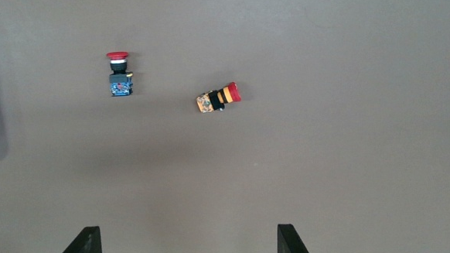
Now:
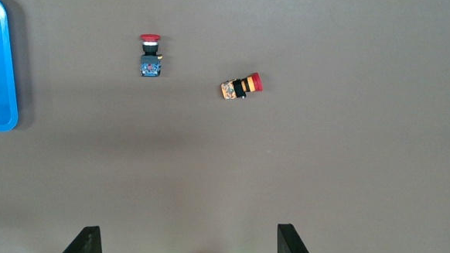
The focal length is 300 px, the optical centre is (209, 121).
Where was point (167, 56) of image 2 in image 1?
[138, 73]
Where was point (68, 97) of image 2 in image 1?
[40, 124]
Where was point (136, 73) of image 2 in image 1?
[107, 94]
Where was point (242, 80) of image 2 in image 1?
[218, 92]
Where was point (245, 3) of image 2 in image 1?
[213, 10]
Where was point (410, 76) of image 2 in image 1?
[398, 71]
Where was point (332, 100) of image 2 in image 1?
[317, 104]
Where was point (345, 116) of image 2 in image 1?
[333, 120]
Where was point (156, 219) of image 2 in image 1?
[144, 244]
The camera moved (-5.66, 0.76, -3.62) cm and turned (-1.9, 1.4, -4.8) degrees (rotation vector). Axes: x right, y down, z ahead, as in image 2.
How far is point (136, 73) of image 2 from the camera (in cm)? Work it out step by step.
Match in image 1: (107, 94)
Lens distortion: small
Corrected for the turn = (107, 94) rotated by (1.9, -1.4, 4.8) degrees = (101, 75)
Parallax in x = 101 - 136 = -35 px
Pixels from centre = 101 - 209 = -108 px
Depth = (focal length × move right - pixels from centre × move ahead) / parallax = (300 × (-5.66) - (-108) × (-3.62)) / (-35) = (-1698 - 390.96) / (-35) = -2088.96 / (-35) = 59.7 cm
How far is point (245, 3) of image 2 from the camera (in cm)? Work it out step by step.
Match in image 1: (213, 10)
Lens distortion: small
Corrected for the turn = (213, 10) rotated by (1.9, -1.4, 4.8) degrees = (215, -1)
Parallax in x = 215 - 245 = -30 px
Pixels from centre = 215 - 209 = 6 px
Depth = (focal length × move right - pixels from centre × move ahead) / parallax = (300 × (-5.66) - 6 × (-3.62)) / (-30) = (-1698 - (-21.72)) / (-30) = -1676.28 / (-30) = 55.9 cm
